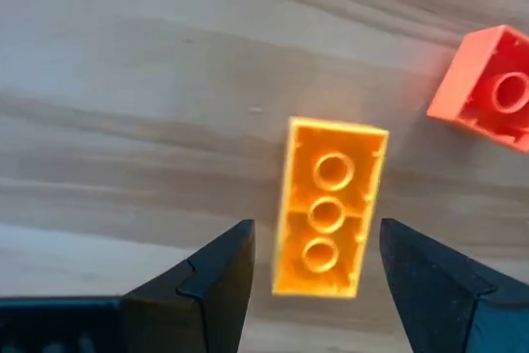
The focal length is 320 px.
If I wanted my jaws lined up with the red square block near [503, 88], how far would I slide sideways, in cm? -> 6.3 cm right, more or less.
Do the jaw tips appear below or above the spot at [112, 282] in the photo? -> The jaw tips appear above the spot at [112, 282] in the photo.
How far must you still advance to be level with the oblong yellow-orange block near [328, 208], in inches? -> The oblong yellow-orange block near [328, 208]: 0.4 in.
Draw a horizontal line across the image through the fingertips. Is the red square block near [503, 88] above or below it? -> In the image, the red square block near [503, 88] is above the fingertips.
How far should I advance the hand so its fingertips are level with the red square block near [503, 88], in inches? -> Approx. 0.7 in.
